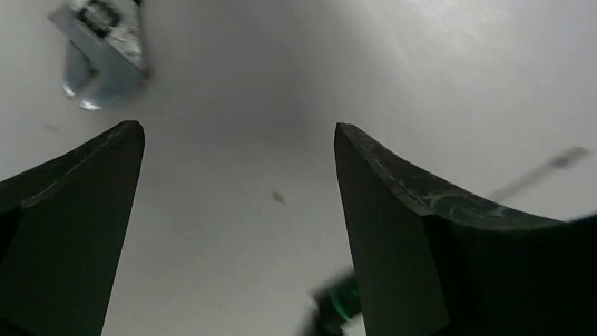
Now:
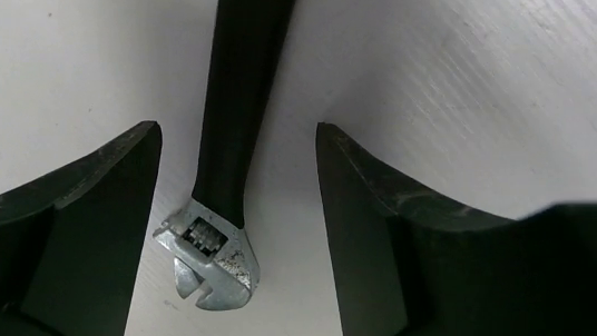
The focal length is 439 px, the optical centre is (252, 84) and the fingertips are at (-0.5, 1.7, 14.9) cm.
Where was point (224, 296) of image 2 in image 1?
[112, 80]
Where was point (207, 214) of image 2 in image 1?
out of view
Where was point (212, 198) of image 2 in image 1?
out of view
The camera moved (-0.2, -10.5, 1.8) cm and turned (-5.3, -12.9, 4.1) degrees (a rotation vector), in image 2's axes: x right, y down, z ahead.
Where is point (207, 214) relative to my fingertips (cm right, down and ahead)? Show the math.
Same point in image 1: out of view, so can't triangulate
Estimated depth: about 17.7 cm
Right of the camera = (x - centre x) * depth / focal length = (207 - 252) * 17.7 / 439 = -1.8 cm
Down from the camera = (y - centre y) * depth / focal length = (214 - 84) * 17.7 / 439 = 5.2 cm
From the fingertips = (right, down, depth) - fingertips = (-1.8, 5.2, 17.7) - (-0.5, 1.7, 14.9) = (-1.3, 3.5, 2.8) cm
Between the fingers? no
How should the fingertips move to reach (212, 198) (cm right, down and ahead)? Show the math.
Same point in image 1: out of view, so can't triangulate
Estimated depth: about 17.3 cm
Right of the camera = (x - centre x) * depth / focal length = (212 - 252) * 17.3 / 439 = -1.6 cm
Down from the camera = (y - centre y) * depth / focal length = (198 - 84) * 17.3 / 439 = 4.5 cm
From the fingertips = (right, down, depth) - fingertips = (-1.6, 4.5, 17.3) - (-0.5, 1.7, 14.9) = (-1.1, 2.8, 2.4) cm
Between the fingers? no
